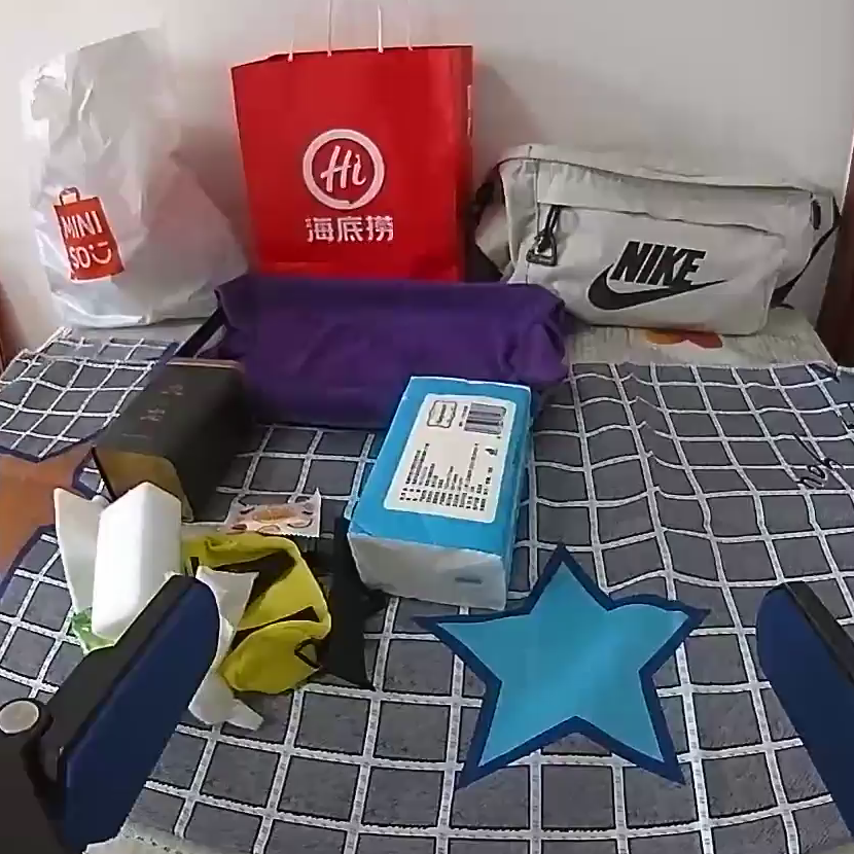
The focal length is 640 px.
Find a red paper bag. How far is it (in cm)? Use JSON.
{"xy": [352, 139], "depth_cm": 57.7}
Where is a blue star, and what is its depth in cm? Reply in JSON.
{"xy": [564, 664], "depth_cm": 32.7}
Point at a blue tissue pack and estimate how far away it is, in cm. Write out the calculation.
Pixel: (432, 516)
Edges: (368, 478), (518, 499)
Size in pixels = √((518 − 368)² + (499 − 478)²) = 151 px
Physical size ≈ 9.1 cm
Distance from the camera = focal length × physical size / size in pixels = 640 × 9.1 / 151 = 38.6 cm
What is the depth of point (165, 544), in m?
0.305
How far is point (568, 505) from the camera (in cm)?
43.6
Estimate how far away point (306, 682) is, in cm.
31.5
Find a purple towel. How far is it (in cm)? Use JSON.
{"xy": [329, 348], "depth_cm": 59.5}
